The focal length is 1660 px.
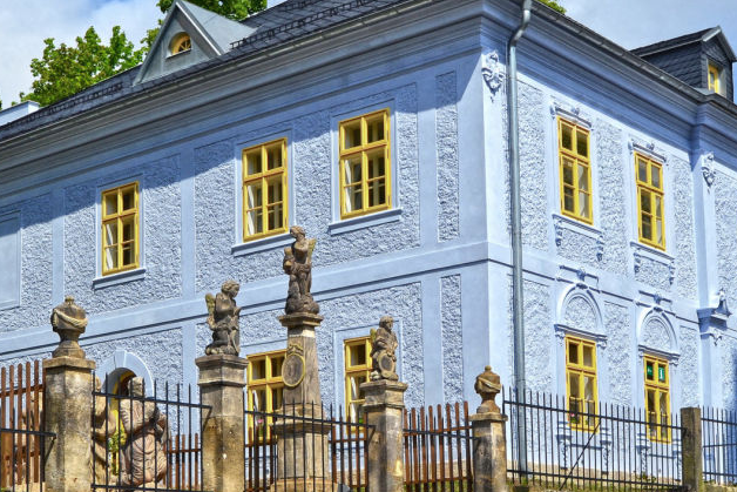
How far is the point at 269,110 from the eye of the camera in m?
24.6

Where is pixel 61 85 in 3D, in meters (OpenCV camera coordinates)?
(-6.98, -3.66, 37.72)

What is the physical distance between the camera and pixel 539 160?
22.8m

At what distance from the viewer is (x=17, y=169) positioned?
93.6 feet

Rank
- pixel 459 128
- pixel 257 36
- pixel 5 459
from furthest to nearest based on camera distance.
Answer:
pixel 257 36, pixel 459 128, pixel 5 459

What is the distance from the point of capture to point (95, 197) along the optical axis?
27.1 metres

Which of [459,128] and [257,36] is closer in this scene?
[459,128]

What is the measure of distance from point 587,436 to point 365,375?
3.09m

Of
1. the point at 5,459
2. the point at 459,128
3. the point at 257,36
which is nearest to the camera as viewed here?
the point at 5,459

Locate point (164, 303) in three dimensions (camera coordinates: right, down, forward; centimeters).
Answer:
(-313, 88, 2555)

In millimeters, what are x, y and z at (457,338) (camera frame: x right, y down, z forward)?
(1147, 1200, 21588)

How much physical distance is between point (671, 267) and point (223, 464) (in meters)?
13.0

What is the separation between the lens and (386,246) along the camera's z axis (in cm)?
2265

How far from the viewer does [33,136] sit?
90.8 ft

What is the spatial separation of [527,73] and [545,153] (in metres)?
1.12

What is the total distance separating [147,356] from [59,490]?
43.2 feet

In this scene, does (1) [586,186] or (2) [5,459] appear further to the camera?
(1) [586,186]

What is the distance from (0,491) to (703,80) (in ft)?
58.4

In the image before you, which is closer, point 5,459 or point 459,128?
point 5,459

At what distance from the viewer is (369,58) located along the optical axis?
23226mm

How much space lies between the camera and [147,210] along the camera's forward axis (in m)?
26.2

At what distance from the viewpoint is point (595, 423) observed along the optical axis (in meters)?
22.9

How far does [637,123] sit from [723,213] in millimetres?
2695
